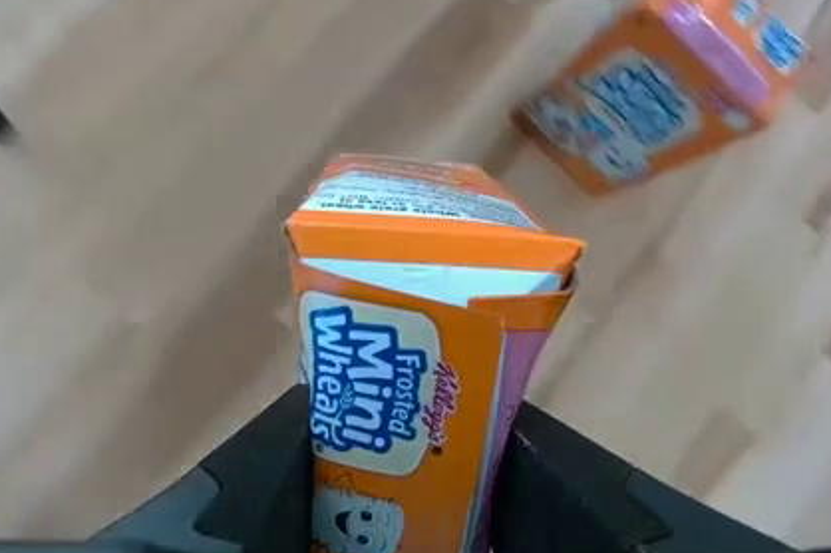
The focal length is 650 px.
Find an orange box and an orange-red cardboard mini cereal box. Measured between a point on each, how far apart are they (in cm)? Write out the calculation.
Orange box: at (672, 86), depth: about 27.4 cm
Orange-red cardboard mini cereal box: at (430, 267), depth: about 8.2 cm
Difference in the image plane: about 15.7 cm
Depth difference = 27.4 - 8.2 = 19.2 cm
Distance = sqrt(difference in the image plane^2 + depth difference^2) = sqrt(15.7^2 + 19.2^2) = 24.8 cm
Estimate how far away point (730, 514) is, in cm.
37.4
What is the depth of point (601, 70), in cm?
29.6
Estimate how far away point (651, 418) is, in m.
0.371
